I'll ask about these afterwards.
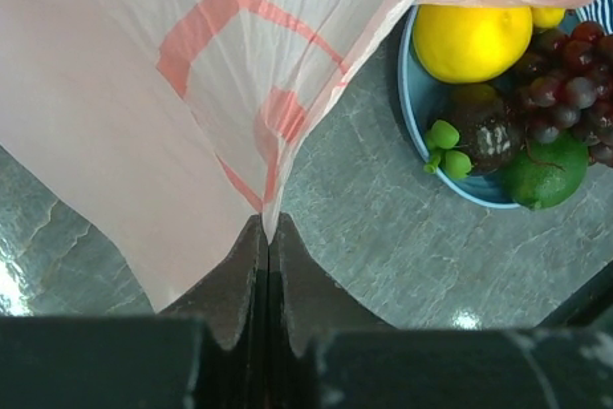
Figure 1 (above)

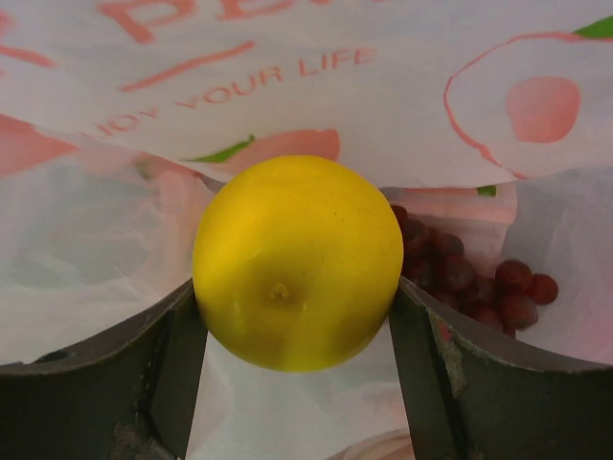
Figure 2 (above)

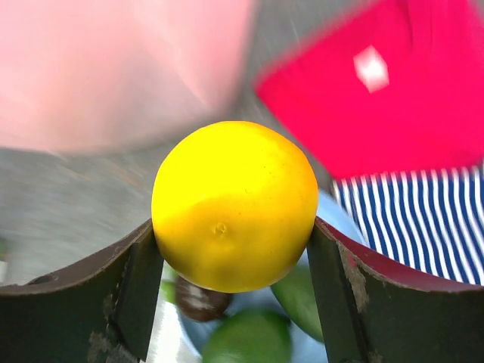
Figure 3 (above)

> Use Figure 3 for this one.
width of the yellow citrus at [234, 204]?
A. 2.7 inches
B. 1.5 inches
A.
